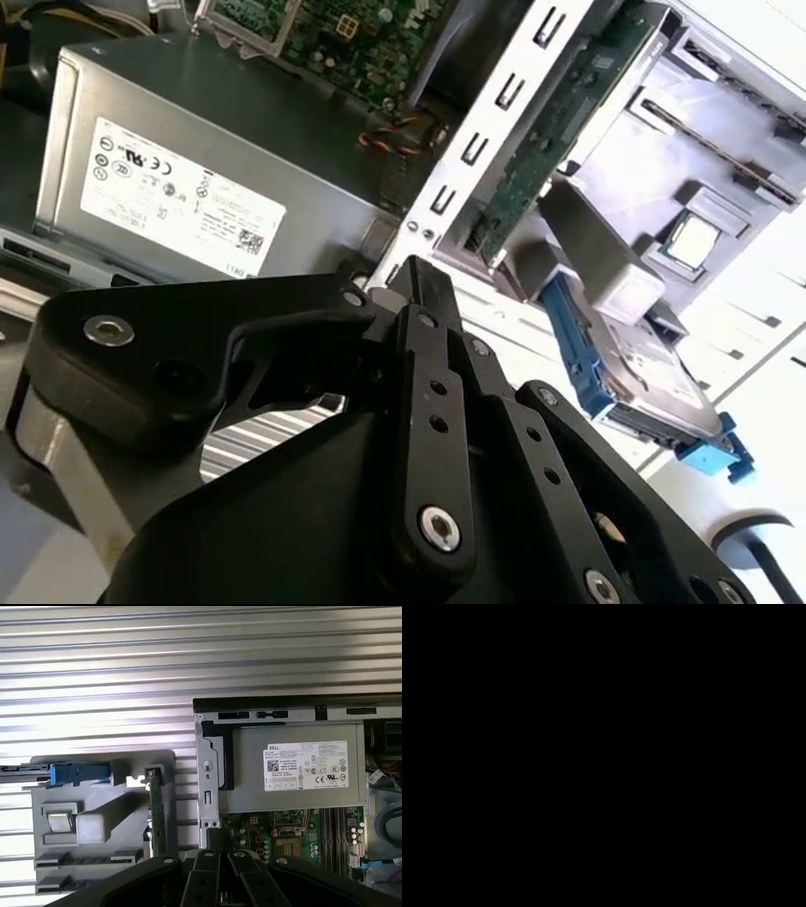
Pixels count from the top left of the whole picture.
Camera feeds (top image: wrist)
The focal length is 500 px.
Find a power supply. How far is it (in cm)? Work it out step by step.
Pixel: (189, 177)
Endpoints: (46, 158), (369, 158)
Span in pixels = 369 - 46 = 323 px
True span: about 13.8 cm
Distance = focal length * true span / span in pixels = 500 * 13.8 / 323 = 21.4 cm
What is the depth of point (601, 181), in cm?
34.9
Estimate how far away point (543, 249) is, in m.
0.37
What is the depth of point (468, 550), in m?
0.06
